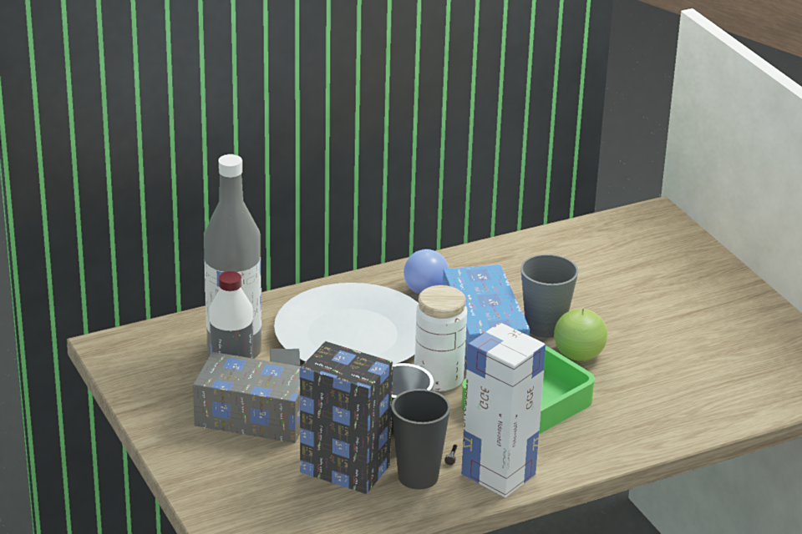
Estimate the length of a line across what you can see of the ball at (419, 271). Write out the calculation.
Real span: about 6.4 cm
Edge pixels: (405, 278), (446, 261)
Span in pixels = sqrt((446 - 405)^2 + (278 - 261)^2) = 44 px
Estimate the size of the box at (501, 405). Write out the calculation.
Real span: about 21.8 cm
Edge pixels: (495, 492), (508, 326)
Span in pixels = sqrt((508 - 495)^2 + (492 - 326)^2) = 167 px
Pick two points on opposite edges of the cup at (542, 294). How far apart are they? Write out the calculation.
Real span: about 7.0 cm
Edge pixels: (522, 289), (570, 301)
Span in pixels = sqrt((570 - 522)^2 + (301 - 289)^2) = 49 px
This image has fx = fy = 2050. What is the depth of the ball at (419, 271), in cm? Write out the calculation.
Distance = focal length * real span / span in pixels = 2050 * 6.4 / 44 = 298.2 cm
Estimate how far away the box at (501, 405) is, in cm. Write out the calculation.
Distance = focal length * real span / span in pixels = 2050 * 21.8 / 167 = 267.6 cm
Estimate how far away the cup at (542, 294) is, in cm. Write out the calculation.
Distance = focal length * real span / span in pixels = 2050 * 7.0 / 49 = 292.9 cm
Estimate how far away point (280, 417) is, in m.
2.659
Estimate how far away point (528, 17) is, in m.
3.242
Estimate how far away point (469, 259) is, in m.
3.069
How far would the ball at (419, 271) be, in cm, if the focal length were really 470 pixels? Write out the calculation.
Distance = focal length * real span / span in pixels = 470 * 6.4 / 44 = 68.4 cm
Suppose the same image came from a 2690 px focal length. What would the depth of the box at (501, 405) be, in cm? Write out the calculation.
Distance = focal length * real span / span in pixels = 2690 * 21.8 / 167 = 351.1 cm
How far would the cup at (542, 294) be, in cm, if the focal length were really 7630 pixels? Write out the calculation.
Distance = focal length * real span / span in pixels = 7630 * 7.0 / 49 = 1090.0 cm
